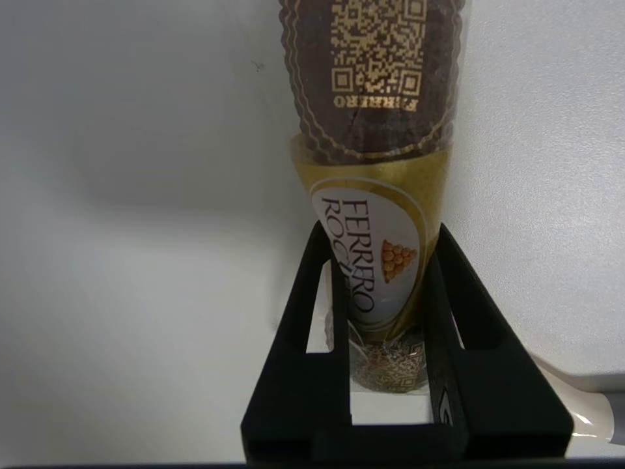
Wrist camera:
[INFO] viewer distance to the packet located at 377,131: 75 mm
[INFO] viewer distance to the surface at 537,32: 104 mm
[INFO] viewer distance to the surface at 151,62: 123 mm
[INFO] viewer distance to the surface at 75,248: 158 mm
[INFO] viewer distance to the surface at 318,191: 85 mm
[INFO] viewer distance to the surface at 401,235: 85 mm
